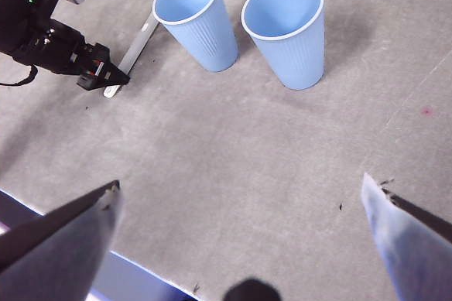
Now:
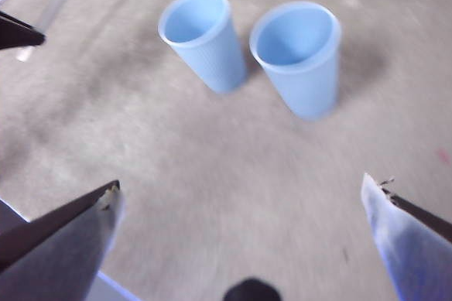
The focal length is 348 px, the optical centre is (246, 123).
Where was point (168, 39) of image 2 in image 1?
[161, 18]
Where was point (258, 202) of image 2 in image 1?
[255, 170]
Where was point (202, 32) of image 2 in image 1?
[194, 12]
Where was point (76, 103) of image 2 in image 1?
[71, 92]
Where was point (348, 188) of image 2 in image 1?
[341, 150]
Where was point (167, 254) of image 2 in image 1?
[171, 225]
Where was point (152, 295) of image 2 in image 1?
[158, 264]
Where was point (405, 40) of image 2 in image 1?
[387, 10]
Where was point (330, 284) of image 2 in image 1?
[328, 238]
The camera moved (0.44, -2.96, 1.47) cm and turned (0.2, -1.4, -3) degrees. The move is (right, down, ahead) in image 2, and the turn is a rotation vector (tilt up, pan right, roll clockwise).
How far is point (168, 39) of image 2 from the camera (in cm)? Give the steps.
Same point in image 1: (161, 18)
Lens distortion: small
Without the rotation = (161, 18) rotated by (-0.2, 1.4, 3) degrees = (176, 16)
Parallax in y = 16 - 39 = -23 px
Pixels from centre = 16 - 123 = -107 px
Depth = (focal length · move down - pixels from centre · move ahead) / parallax = (348 · (-2.96) - (-107) · 1.47) / (-23) = (-1030.08 - (-157.29)) / (-23) = -872.79 / (-23) = 37.9 cm
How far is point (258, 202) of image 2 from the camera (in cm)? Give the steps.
Same point in image 1: (255, 170)
Lens distortion: small
Without the rotation = (255, 170) rotated by (-0.2, 1.4, 3) degrees = (261, 172)
Parallax in y = 172 - 202 = -30 px
Pixels from centre = 172 - 123 = 49 px
Depth = (focal length · move down - pixels from centre · move ahead) / parallax = (348 · (-2.96) - 49 · 1.47) / (-30) = (-1030.08 - 72.03) / (-30) = -1102.11 / (-30) = 36.7 cm
